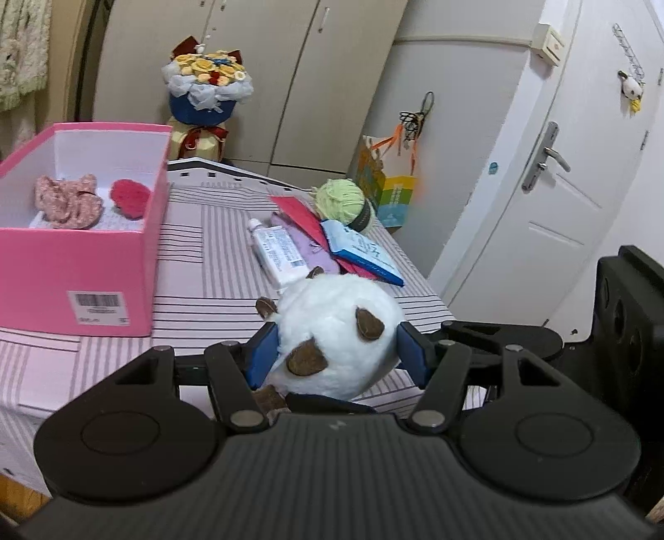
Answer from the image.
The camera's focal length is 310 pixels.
Input: What's the camera's distance to the point at (322, 292)?
Output: 15.9 centimetres.
Input: I need the actual distance from the point at (144, 260) to the point at (342, 379), not the on-screen one.
Output: 15.8 centimetres.
Input: what is distance of the point at (144, 260) to the camera
Output: 19.1 centimetres.
Input: The point at (499, 253) is how far from the camera?
Output: 88.9 centimetres.
Input: need distance the point at (499, 253) to the point at (322, 292)
Output: 90.3 centimetres.
Input: Which has the larger depth value, the point at (289, 167) or the point at (324, 221)?
Output: The point at (289, 167).
Input: Tell me the distance between the camera and the point at (342, 379).
Output: 14.5 centimetres.
